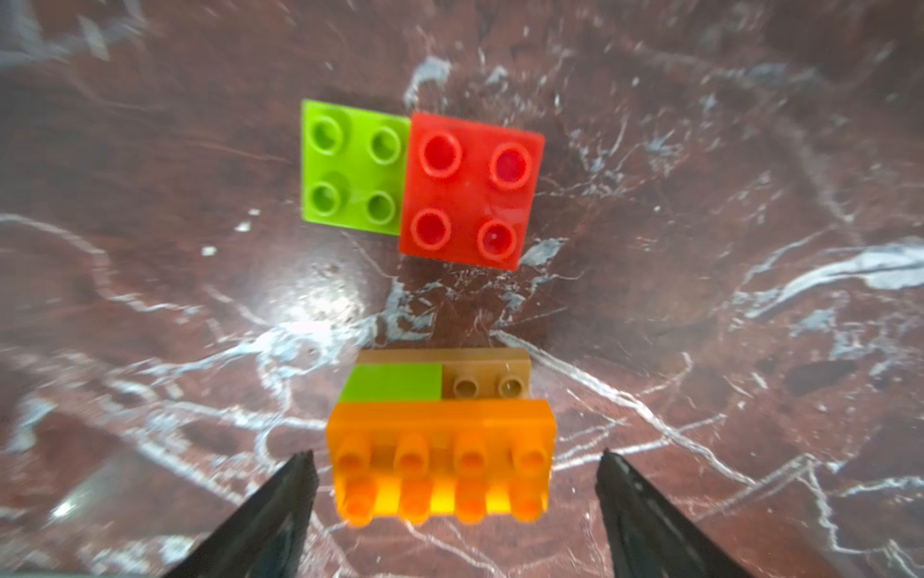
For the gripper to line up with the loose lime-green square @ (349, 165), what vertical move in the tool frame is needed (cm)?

up by 7.4

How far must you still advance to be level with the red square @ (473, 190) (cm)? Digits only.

1.7

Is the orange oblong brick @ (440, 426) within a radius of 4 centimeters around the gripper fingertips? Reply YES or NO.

YES

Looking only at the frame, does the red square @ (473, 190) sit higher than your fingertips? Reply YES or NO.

YES

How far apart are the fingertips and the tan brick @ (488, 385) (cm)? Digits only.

2.8

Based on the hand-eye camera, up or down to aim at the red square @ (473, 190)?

up

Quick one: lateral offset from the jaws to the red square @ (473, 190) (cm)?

right by 0.4

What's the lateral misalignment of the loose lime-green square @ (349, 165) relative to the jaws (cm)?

left by 3.1

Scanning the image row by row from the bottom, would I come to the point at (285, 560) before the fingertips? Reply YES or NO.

YES

